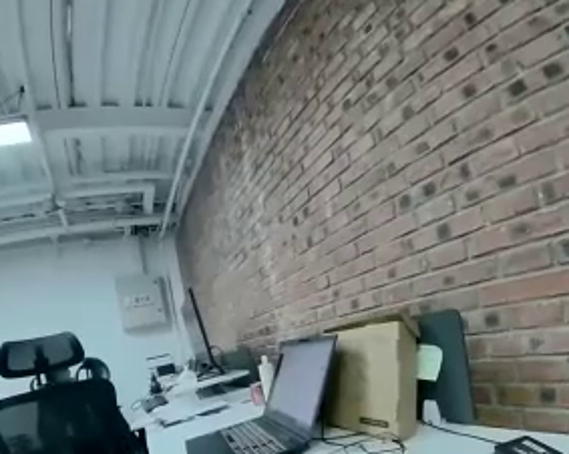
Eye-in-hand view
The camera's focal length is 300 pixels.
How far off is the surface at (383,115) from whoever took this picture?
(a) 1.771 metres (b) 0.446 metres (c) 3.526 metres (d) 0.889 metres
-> (d) 0.889 metres
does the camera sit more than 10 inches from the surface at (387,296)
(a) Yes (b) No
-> (a) Yes
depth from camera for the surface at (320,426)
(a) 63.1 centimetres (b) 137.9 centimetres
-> (a) 63.1 centimetres
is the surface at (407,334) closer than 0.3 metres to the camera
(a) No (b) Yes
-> (a) No
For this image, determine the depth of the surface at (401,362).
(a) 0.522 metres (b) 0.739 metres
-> (a) 0.522 metres
